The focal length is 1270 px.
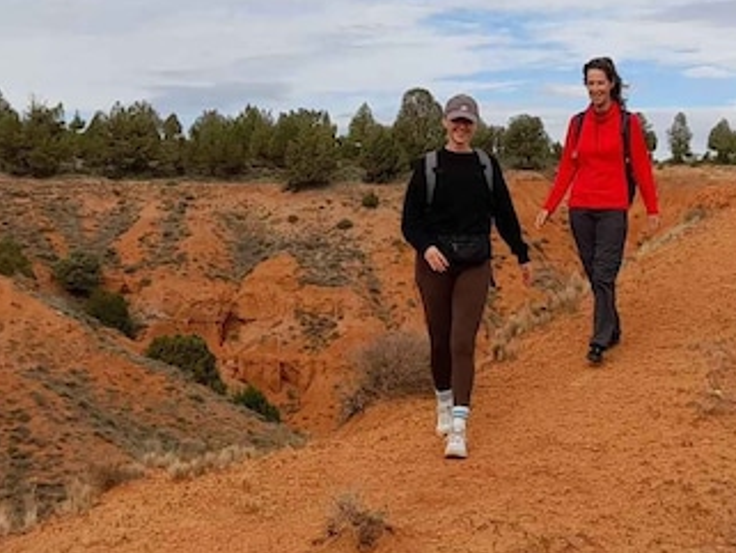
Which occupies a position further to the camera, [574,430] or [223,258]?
[223,258]

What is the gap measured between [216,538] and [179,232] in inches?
1662

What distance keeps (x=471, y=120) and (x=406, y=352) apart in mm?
3211

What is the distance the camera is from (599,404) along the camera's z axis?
8.42 metres

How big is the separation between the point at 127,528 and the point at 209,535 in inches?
27.8

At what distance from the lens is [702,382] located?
335 inches

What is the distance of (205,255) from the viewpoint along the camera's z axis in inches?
1860

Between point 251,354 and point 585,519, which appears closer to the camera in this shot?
point 585,519

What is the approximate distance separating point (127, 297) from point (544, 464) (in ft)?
125

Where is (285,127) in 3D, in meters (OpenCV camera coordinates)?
(-3.68, -6.79, 59.56)

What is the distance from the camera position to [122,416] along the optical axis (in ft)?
90.3

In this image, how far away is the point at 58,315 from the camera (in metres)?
30.6

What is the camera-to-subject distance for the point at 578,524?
6762 mm

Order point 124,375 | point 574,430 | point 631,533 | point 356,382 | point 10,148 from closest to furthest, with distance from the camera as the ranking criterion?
point 631,533 → point 574,430 → point 356,382 → point 124,375 → point 10,148

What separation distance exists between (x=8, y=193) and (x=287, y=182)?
11.2m

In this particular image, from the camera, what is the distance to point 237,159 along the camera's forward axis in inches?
2270

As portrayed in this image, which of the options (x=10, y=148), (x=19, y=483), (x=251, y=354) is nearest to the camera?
(x=19, y=483)

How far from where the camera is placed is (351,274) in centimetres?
4585

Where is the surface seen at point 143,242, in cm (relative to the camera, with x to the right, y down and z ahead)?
(-821, -121, 4813)

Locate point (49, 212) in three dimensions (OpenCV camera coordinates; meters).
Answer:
(-12.01, -2.37, 49.92)

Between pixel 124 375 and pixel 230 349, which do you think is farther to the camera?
pixel 230 349

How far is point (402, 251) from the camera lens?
4831cm

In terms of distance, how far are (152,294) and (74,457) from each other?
20.3 m
